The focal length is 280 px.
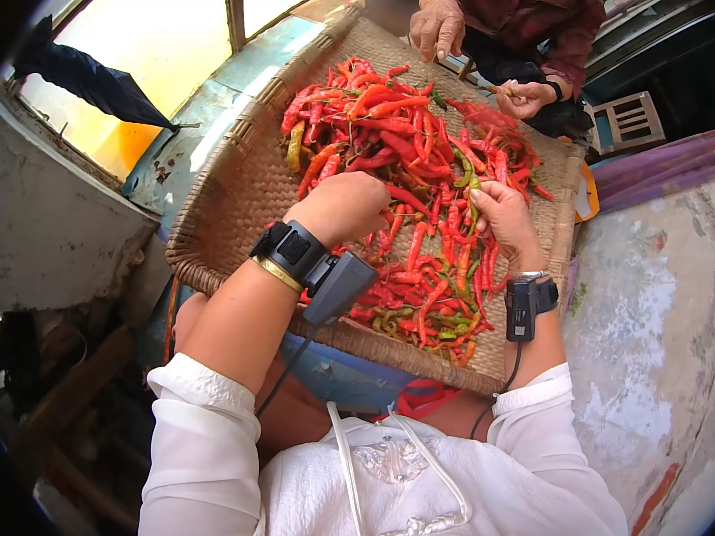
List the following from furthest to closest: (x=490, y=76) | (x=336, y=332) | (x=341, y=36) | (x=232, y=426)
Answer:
(x=490, y=76), (x=341, y=36), (x=336, y=332), (x=232, y=426)

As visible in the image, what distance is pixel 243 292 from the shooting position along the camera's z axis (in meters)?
0.205

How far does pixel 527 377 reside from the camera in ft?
0.879

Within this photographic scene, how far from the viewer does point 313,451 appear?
24.0 centimetres

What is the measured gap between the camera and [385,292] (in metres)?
0.398

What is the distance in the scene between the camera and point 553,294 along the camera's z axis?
0.856 ft

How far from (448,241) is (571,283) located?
1.895ft

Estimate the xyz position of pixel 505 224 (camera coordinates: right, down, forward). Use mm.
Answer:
(172, -50, 285)

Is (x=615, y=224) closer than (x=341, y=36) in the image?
No

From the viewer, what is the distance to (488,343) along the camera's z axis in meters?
0.431

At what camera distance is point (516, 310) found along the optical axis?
0.815 ft

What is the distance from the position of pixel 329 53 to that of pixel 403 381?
81.1cm

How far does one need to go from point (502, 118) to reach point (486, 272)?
13.01 inches

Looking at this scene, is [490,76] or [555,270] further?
[490,76]

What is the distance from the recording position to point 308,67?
34.2 cm

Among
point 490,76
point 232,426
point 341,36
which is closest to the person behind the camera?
point 232,426

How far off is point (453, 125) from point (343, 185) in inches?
14.17

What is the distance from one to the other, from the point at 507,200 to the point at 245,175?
1.085 feet

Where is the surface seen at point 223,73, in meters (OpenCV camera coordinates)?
(-0.475, -0.650, 0.677)

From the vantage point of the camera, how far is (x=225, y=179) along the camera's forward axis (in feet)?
0.919

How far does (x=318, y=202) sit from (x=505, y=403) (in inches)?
12.37

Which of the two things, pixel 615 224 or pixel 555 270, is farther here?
pixel 615 224

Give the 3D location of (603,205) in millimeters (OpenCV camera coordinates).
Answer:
(800, -201, 615)
